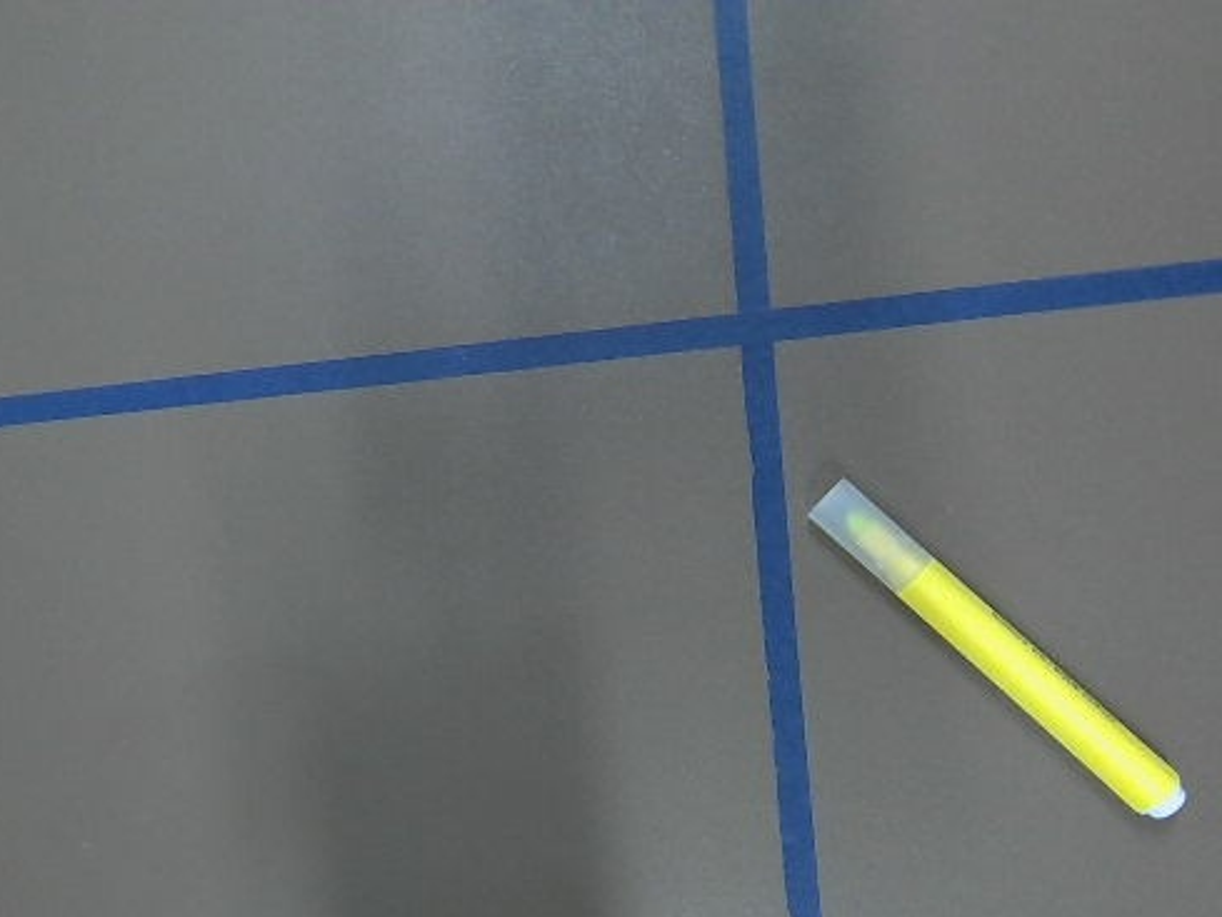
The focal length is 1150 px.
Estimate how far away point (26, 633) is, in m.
0.392
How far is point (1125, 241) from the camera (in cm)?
34.5
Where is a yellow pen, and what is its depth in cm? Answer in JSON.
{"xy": [1088, 730], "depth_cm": 33.4}
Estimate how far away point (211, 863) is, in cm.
38.1
